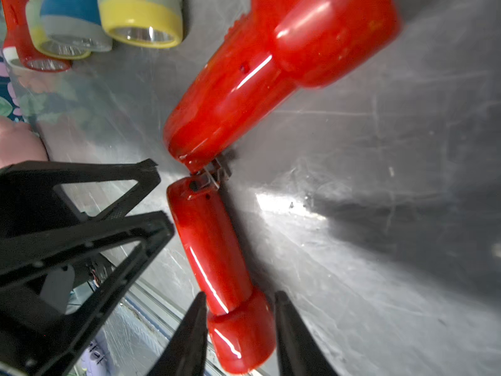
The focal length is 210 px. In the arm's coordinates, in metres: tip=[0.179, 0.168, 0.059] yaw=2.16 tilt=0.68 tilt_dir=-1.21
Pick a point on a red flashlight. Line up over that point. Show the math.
Red flashlight: pixel (297, 43)
Spot straight below the gripper: (290, 244)
Gap right in the image ≈ 0.013 m
Gap up in the image ≈ 0.096 m
Image right, in the arm's axes = (cos(yaw), sin(yaw)) = (cos(2.16), sin(2.16)) = (-0.556, 0.831)
Image up, in the arm's axes = (-sin(yaw), cos(yaw)) = (-0.831, -0.556)
Move = gap right × image right + gap up × image up = 0.013 × (-0.556, 0.831) + 0.096 × (-0.831, -0.556) = (-0.087, -0.043) m
Target = tip + move = (0.179, 0.168) + (-0.087, -0.043) = (0.092, 0.125) m
Distance to move = √((-0.087)² + (-0.043)²) = 0.097 m
Lined up before the move (within 0.02 m)? 0.097 ≥ 0.02, so no
